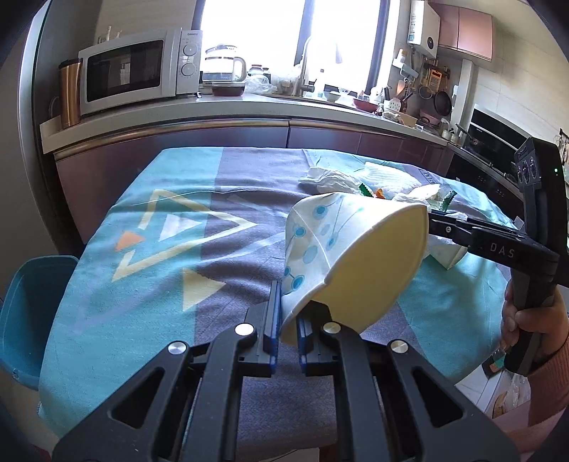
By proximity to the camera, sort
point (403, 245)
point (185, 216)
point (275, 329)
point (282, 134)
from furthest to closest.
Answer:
point (282, 134) > point (185, 216) > point (403, 245) > point (275, 329)

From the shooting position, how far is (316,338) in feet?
0.251

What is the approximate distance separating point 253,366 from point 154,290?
11.8cm

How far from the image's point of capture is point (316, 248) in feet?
0.348

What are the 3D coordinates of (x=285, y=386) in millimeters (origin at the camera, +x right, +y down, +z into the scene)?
(0, 94, 108)

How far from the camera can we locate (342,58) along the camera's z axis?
80.7cm

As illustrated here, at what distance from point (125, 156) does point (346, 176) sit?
53.7 centimetres

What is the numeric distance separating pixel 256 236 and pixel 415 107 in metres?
2.137

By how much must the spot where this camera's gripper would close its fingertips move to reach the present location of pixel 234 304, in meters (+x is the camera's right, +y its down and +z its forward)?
(-0.037, 0.019, 0.019)

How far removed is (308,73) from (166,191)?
120.5cm

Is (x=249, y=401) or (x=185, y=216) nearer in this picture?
(x=249, y=401)

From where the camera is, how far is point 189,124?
48.3cm

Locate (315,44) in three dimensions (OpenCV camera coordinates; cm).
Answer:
(16.3, -103.7, 88.5)

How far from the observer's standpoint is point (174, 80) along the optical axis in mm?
502

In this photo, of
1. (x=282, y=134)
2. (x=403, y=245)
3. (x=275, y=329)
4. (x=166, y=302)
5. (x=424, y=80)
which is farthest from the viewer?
(x=424, y=80)

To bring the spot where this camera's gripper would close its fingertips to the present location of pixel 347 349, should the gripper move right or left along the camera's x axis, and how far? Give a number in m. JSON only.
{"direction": "right", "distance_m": 0.022}

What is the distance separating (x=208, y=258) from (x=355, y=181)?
213 millimetres

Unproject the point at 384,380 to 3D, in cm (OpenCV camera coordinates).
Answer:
(3.5, 5.3, 5.8)

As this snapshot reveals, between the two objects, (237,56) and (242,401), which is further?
(237,56)

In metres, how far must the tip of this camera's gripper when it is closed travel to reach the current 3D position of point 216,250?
0.087

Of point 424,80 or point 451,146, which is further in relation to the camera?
point 424,80

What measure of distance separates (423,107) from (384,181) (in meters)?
2.021

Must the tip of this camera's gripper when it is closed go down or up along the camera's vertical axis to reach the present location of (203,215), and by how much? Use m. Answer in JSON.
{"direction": "up", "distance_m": 0.051}

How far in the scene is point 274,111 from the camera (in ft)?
1.900

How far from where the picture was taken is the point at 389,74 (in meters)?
1.269

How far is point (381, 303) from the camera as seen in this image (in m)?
0.125

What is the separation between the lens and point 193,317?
134 millimetres
